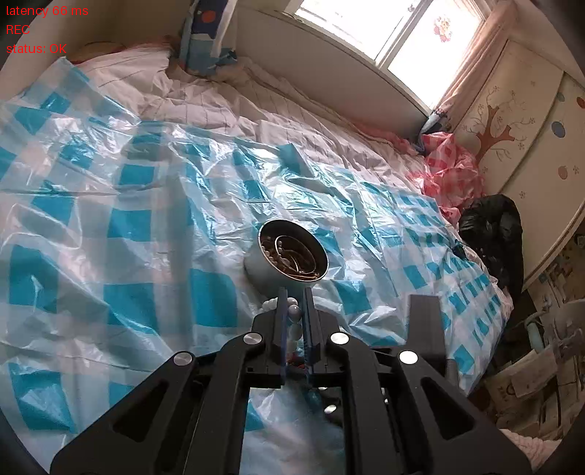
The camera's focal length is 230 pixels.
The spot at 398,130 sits 125 cm from the camera.
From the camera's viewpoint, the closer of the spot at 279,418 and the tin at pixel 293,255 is the spot at 279,418.
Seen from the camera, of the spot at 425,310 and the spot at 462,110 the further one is the spot at 462,110.
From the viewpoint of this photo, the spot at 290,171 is 51 cm away.
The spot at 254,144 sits 51 cm from the camera.
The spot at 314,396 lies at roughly 18 cm from the camera.
